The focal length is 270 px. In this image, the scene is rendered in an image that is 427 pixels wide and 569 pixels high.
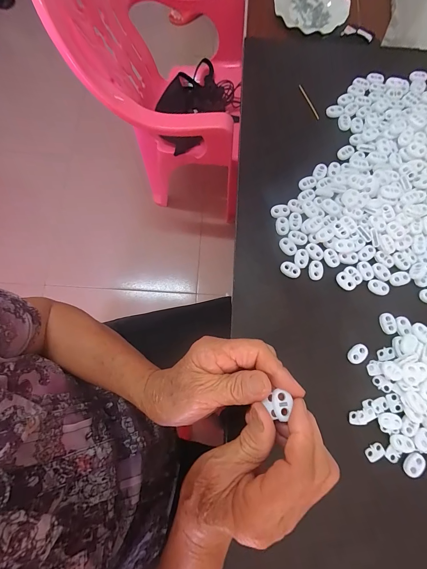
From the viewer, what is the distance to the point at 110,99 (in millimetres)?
648

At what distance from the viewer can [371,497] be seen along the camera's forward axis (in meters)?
0.256

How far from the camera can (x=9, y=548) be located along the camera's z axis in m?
0.166

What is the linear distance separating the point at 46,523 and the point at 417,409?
0.327 meters

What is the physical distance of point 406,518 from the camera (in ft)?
0.830

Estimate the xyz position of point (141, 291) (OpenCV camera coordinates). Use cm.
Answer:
(-29.7, 3.0, 110.4)

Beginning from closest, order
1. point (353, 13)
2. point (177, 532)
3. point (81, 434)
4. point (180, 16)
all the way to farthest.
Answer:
point (177, 532) → point (81, 434) → point (353, 13) → point (180, 16)

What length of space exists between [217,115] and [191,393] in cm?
68.9

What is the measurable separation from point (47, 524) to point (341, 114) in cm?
51.0

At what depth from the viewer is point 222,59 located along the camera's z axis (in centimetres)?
91.9

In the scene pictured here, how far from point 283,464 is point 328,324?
165mm

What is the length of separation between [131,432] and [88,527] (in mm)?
92

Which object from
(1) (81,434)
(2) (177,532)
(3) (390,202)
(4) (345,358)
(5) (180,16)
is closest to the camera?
(2) (177,532)

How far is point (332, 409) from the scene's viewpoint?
276mm

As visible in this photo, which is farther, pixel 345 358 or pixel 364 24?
pixel 364 24

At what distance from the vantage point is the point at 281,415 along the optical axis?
19.3 centimetres

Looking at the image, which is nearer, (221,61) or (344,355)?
(344,355)

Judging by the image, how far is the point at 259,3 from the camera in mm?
705

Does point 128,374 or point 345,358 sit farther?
point 345,358

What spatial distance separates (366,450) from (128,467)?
9.75 inches

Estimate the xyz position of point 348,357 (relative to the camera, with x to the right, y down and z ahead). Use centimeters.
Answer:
(14.3, 7.7, 28.5)

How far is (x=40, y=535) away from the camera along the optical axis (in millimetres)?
182

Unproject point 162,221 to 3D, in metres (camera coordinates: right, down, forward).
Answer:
(-0.262, -0.321, 1.374)
